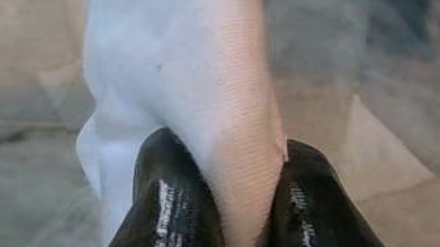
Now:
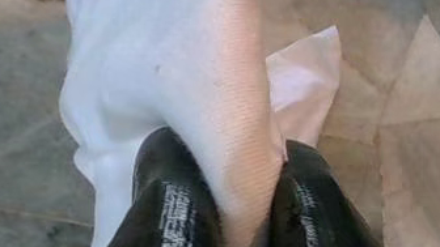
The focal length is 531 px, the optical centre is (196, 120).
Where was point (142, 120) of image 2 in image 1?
moved
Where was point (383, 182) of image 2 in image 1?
out of view
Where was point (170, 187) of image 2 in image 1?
on the gripper
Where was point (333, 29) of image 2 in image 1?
hidden
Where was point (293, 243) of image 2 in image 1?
on the gripper
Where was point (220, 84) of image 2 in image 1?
moved
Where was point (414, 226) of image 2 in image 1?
out of view
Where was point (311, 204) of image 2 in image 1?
on the gripper
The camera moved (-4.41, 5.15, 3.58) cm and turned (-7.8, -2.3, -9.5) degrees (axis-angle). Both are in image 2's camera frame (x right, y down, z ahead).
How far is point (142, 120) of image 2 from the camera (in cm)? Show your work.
Same point in image 1: it moved, so can't triangulate
Depth ≈ 9.7 cm
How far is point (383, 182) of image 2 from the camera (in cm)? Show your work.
Same point in image 1: out of view, so can't triangulate
Depth ≈ 71.4 cm
